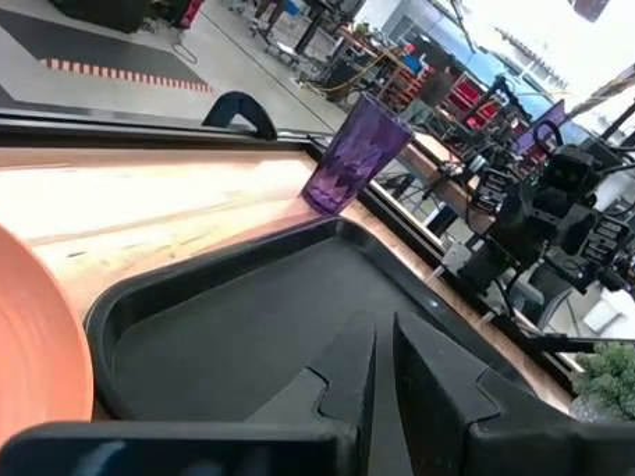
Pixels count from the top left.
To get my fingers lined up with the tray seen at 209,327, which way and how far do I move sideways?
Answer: 4.3 in left, more or less.
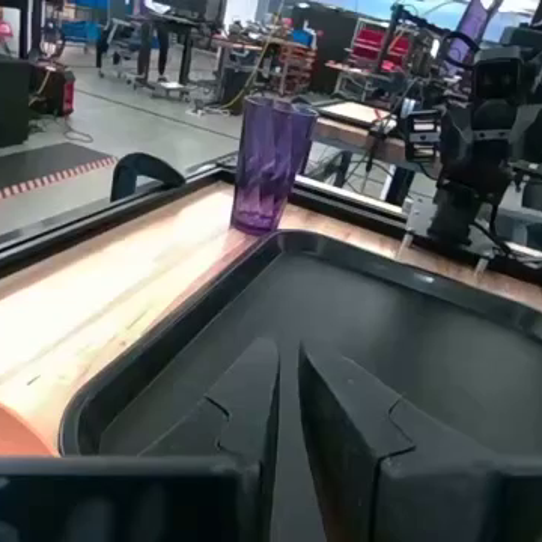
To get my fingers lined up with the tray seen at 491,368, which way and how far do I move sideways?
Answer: 8.5 in right, more or less.
